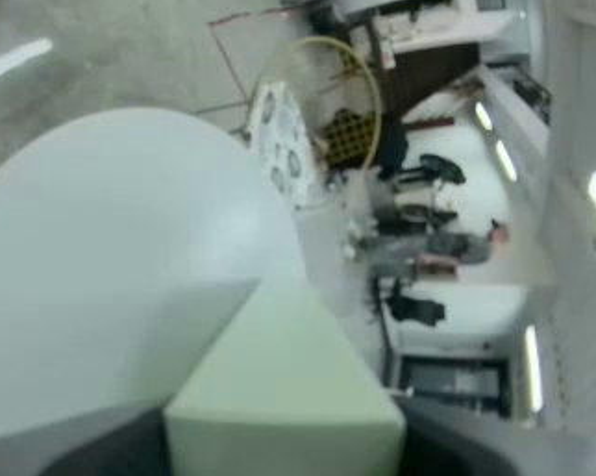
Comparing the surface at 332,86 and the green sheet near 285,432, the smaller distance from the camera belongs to the green sheet near 285,432.
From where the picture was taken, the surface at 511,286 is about 3609 millimetres away.
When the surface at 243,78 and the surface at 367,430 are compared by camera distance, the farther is the surface at 243,78.
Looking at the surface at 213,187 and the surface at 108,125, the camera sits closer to the surface at 108,125.
